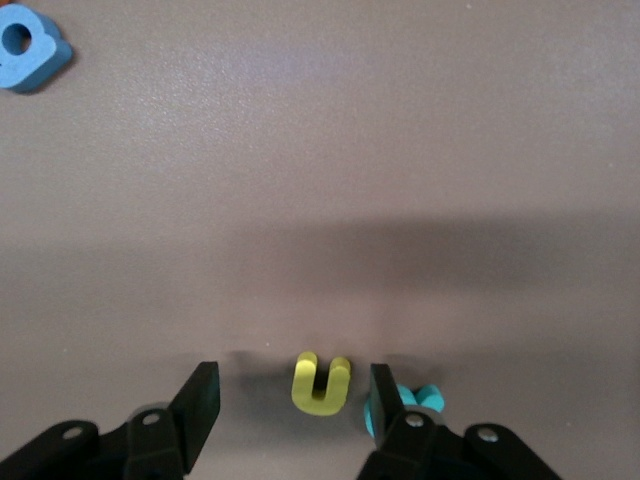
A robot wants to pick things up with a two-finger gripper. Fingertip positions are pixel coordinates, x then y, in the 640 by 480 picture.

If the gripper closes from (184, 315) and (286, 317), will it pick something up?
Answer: No

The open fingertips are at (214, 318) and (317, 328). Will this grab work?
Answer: No

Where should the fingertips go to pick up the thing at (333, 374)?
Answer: [[270, 375], [372, 387]]

